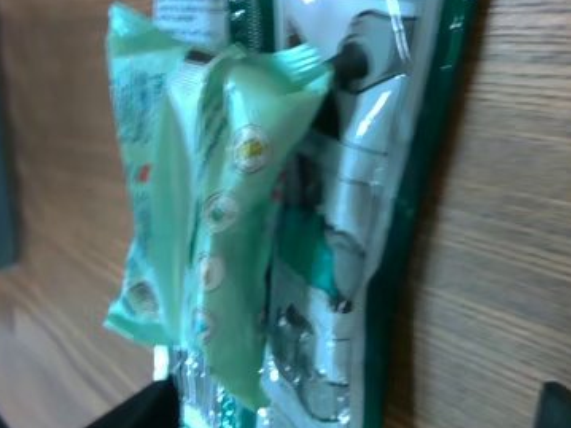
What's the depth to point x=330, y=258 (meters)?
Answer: Close to 0.149 meters.
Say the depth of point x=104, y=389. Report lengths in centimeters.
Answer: Estimated at 36.6 centimeters.
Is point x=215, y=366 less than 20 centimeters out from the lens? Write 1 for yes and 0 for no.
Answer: 1
